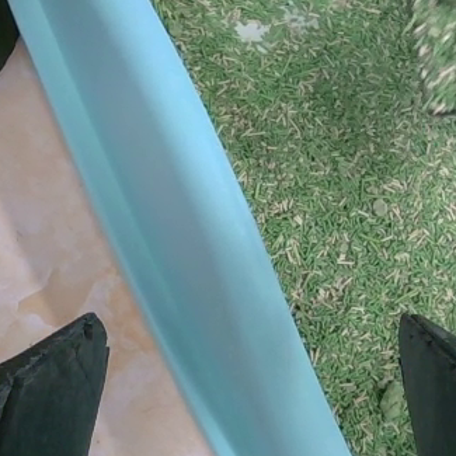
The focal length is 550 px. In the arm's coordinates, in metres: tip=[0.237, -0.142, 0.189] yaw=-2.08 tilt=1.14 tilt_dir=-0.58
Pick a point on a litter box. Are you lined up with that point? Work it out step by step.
Litter box: pixel (166, 195)
Where the gripper would land if lowered straight down: (236, 345)
Error right in the picture ≈ -0.027 m
Error up in the picture ≈ 0.052 m
Picture right, in the arm's axes = (cos(yaw), sin(yaw)) = (cos(-2.08), sin(-2.08)) = (-0.487, -0.873)
Picture up, in the arm's axes = (-sin(yaw), cos(yaw)) = (0.873, -0.487)
Move = error right × picture right + error up × picture up = -0.027 × (-0.487, -0.873) + 0.052 × (0.873, -0.487) = (0.059, -0.002) m
Goal = tip + move = (0.237, -0.142) + (0.059, -0.002) = (0.296, -0.144) m
Distance to move = √(0.059² + (-0.002)²) = 0.059 m
Lined up (within 0.02 m)? 0.059 ≥ 0.02, so no
